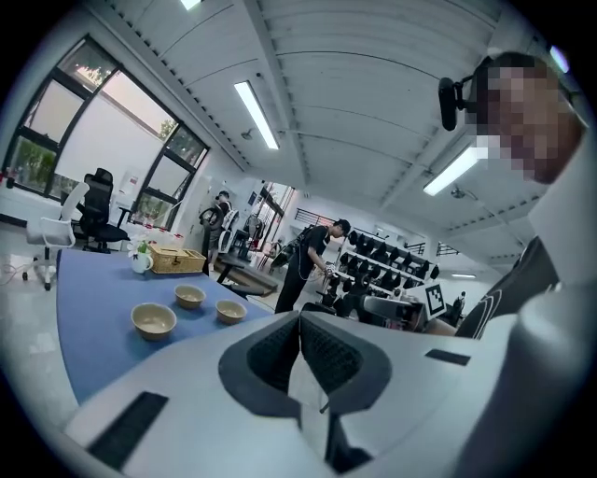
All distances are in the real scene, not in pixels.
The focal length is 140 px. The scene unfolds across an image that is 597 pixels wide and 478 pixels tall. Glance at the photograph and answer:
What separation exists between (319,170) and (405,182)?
5.682 feet

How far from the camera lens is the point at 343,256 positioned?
2435 millimetres

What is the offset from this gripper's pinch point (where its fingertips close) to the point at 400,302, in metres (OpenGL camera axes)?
(0.171, -0.052, -0.091)

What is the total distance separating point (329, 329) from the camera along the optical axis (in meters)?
0.076

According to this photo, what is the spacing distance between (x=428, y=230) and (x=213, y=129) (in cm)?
532.9

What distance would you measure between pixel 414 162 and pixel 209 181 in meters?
3.636

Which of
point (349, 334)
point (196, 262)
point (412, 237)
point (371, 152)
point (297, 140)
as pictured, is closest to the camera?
point (349, 334)

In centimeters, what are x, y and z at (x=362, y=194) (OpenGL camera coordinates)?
(154.2, 110.3, -307.1)

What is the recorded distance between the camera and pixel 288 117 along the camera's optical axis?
5.331 ft

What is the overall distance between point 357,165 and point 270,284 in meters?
2.997

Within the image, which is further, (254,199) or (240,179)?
(254,199)

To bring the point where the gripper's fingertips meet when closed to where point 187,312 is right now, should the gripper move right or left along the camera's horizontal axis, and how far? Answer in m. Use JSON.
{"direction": "left", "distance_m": 0.385}

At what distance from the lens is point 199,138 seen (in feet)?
7.935

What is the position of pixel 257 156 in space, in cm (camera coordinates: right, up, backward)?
(-97.8, 212.2, -314.4)

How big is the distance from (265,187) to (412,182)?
4.312 m

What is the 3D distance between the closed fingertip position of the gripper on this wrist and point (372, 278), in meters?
2.679

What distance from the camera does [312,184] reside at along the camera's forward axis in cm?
334.3

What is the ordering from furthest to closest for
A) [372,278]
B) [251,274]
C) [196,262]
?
[251,274]
[372,278]
[196,262]

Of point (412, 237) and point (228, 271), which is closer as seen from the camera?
point (228, 271)

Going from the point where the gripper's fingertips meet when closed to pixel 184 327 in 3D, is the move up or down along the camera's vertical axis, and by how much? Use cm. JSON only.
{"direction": "down", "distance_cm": 20.2}

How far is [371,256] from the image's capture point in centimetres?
247.2

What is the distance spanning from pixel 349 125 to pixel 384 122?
18.98 inches

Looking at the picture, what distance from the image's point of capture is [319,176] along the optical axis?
3.116 metres

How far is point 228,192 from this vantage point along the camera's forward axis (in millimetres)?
3068

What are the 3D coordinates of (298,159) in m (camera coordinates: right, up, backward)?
(0.035, 1.565, -2.464)

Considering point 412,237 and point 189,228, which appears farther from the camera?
point 412,237

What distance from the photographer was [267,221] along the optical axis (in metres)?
4.949
